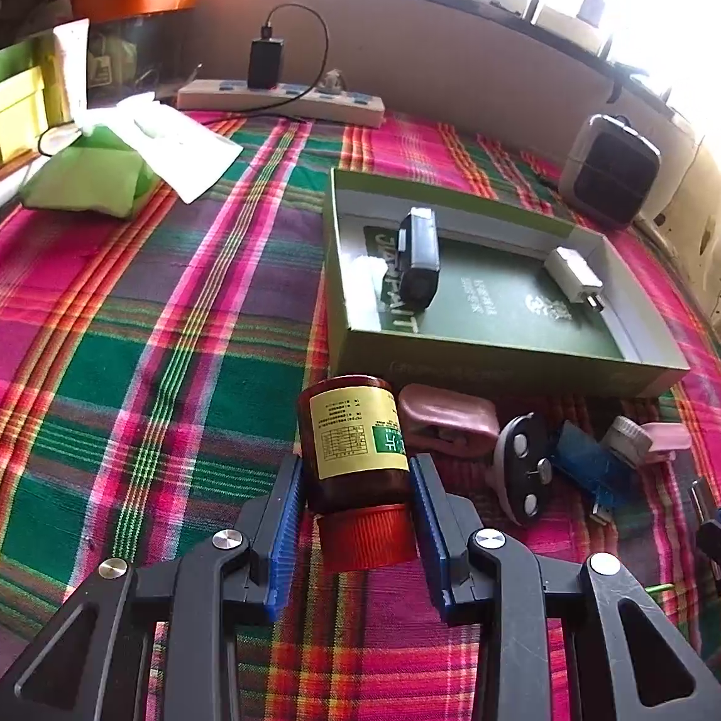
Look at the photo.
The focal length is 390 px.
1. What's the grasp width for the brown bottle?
29 mm.
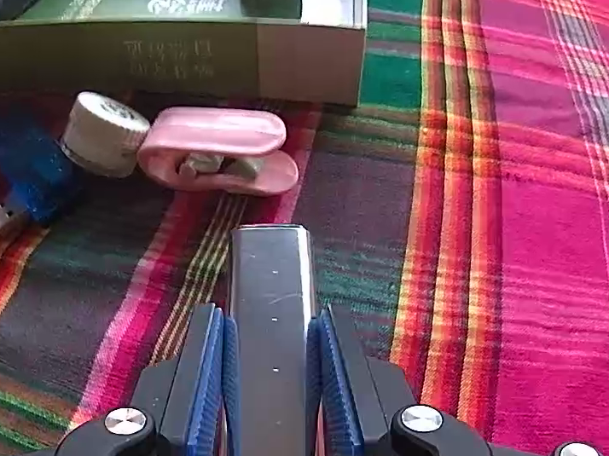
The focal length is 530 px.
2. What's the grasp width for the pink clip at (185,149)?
26 mm.
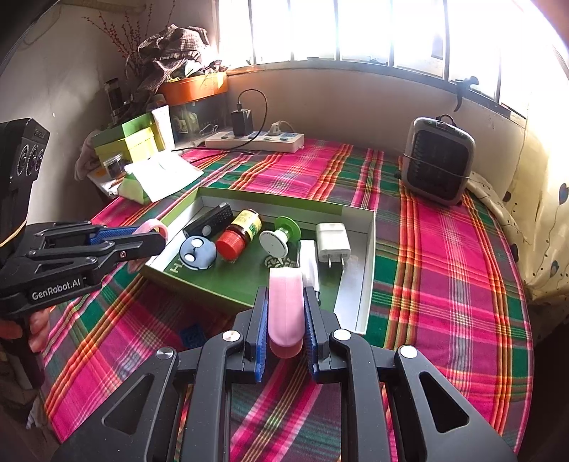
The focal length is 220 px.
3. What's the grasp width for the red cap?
27 mm.
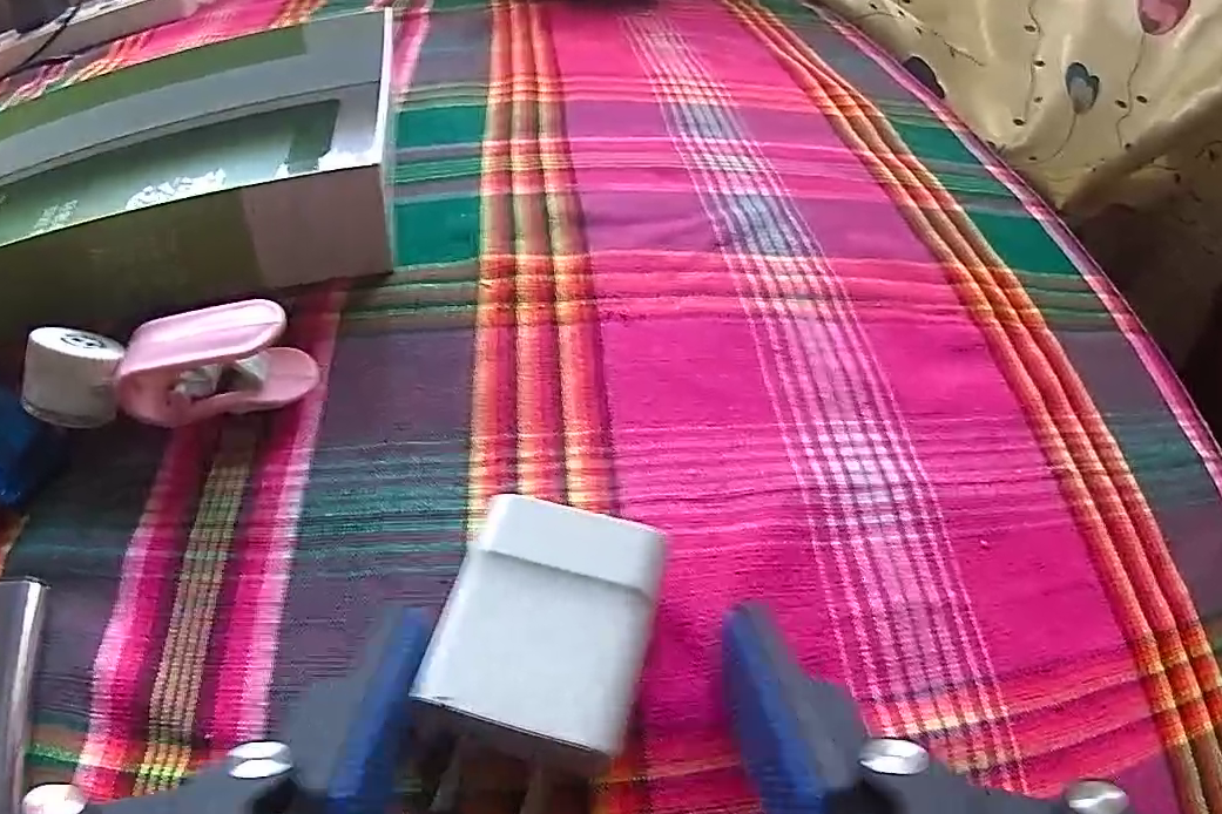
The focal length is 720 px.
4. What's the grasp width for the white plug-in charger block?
31 mm.
